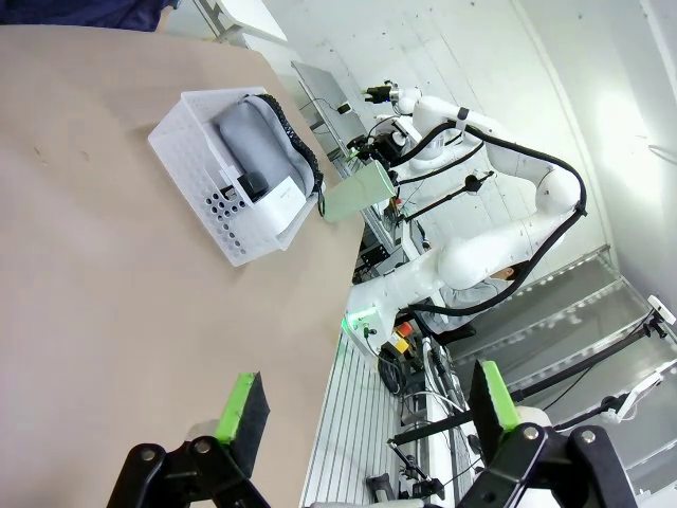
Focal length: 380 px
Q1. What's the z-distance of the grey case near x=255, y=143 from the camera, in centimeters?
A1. approx. 56.7 cm

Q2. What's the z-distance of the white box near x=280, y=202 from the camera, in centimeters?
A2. approx. 48.3 cm

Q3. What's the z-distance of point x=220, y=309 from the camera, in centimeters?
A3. approx. 40.4 cm

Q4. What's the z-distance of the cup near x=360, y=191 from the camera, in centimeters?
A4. approx. 82.3 cm

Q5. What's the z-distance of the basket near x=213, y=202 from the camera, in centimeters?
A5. approx. 42.0 cm

